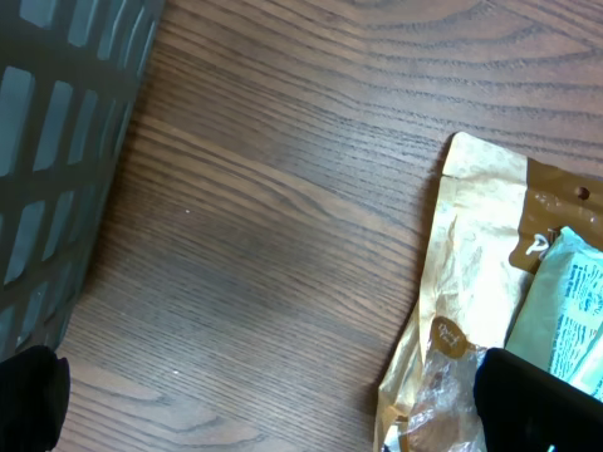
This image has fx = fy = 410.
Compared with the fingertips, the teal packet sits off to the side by 0.16 m to the right.
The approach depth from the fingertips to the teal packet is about 0.08 m.
